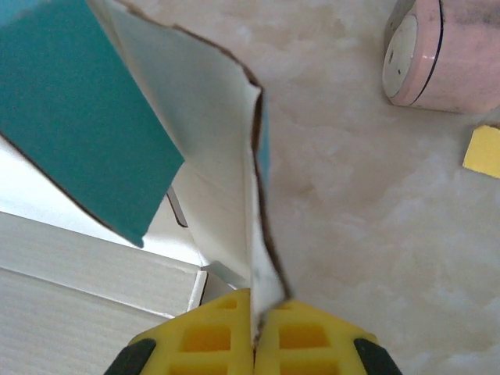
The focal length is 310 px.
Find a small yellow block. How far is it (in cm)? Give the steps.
Pixel: (481, 159)
Edges: (480, 172), (495, 127)
Size in pixels = √((495 − 480)² + (172 − 127)²) = 47 px
Physical size ≈ 2.9 cm
Distance from the camera = focal length × physical size ÷ size in pixels = 310 × 2.9 ÷ 47 = 19.1 cm
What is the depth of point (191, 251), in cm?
17.3
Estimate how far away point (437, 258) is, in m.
0.17
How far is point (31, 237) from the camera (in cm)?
17.9
